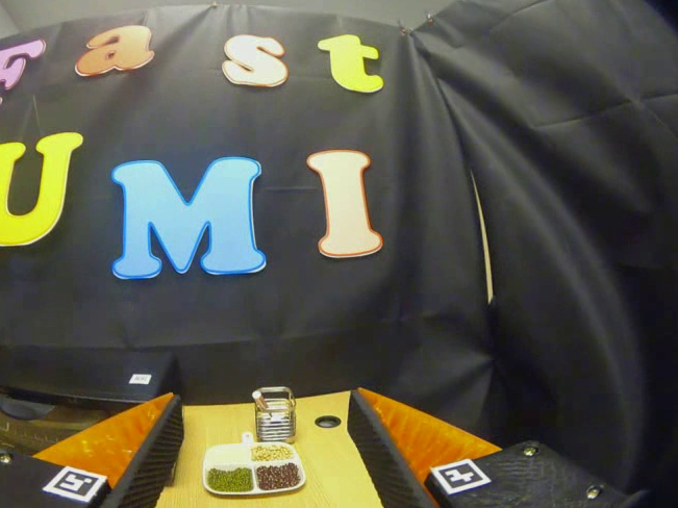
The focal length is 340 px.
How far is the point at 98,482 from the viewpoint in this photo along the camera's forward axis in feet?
0.163

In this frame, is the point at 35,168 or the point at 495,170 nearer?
the point at 35,168

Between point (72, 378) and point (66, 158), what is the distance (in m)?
0.543

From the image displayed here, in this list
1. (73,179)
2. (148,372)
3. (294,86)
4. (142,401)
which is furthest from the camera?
(294,86)

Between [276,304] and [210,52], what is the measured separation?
0.739 meters

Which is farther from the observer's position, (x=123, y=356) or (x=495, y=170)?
(x=495, y=170)

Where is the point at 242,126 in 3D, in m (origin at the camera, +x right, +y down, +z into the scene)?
(-0.203, -0.327, 0.673)

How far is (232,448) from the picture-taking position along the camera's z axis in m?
0.455

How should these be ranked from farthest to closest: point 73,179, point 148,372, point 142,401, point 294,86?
point 294,86, point 73,179, point 148,372, point 142,401

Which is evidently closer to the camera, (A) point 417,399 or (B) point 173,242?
(B) point 173,242

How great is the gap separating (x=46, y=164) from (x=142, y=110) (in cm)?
26.8

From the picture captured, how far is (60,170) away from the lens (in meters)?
0.517

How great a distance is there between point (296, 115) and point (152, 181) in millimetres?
375

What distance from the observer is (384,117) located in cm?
81.4

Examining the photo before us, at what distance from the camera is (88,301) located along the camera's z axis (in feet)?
1.713

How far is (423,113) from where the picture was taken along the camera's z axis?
0.839m

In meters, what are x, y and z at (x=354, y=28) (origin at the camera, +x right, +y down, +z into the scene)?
(0.107, -0.826, 0.859)

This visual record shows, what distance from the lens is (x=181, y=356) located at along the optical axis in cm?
58.4

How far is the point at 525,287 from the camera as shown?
69.2cm

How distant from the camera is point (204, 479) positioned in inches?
14.09

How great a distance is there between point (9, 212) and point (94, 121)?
31.6cm

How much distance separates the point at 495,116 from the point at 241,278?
773mm

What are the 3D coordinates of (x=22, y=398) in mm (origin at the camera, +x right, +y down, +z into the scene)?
(-409, 229, 252)
